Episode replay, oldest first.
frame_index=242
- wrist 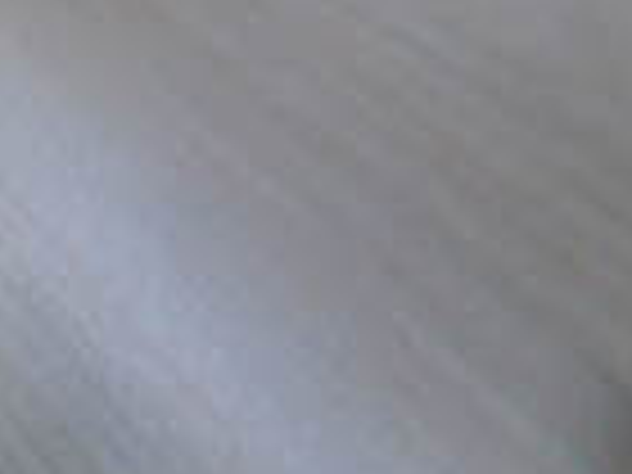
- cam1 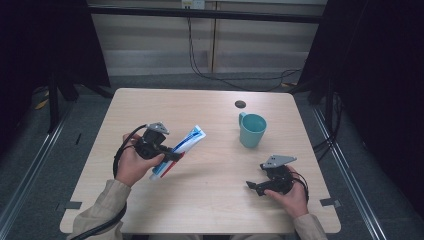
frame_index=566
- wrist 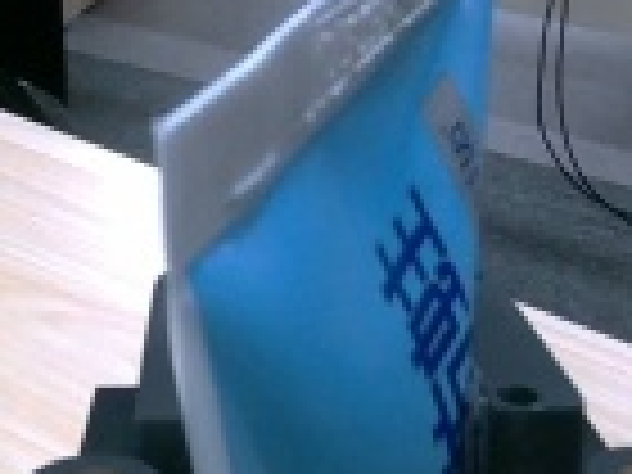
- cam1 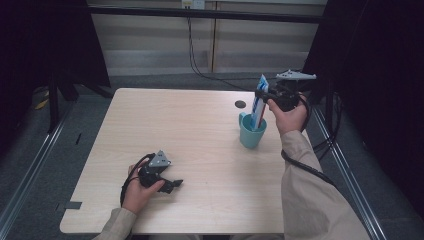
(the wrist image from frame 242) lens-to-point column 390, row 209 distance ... 12.7cm.
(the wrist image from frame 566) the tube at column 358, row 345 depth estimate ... 7.0cm.
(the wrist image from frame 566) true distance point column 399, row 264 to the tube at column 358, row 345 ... 0.7cm.
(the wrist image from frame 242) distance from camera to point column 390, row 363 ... 11.6cm.
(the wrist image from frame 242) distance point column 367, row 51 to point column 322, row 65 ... 0.7cm.
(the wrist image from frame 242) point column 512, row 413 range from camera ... 11.4cm.
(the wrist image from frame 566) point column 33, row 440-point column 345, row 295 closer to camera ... Point column 345, row 295.
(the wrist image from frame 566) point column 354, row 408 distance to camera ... 7.0cm.
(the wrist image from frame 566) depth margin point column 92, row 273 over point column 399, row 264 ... 37.2cm.
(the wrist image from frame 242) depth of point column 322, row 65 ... 13.8cm.
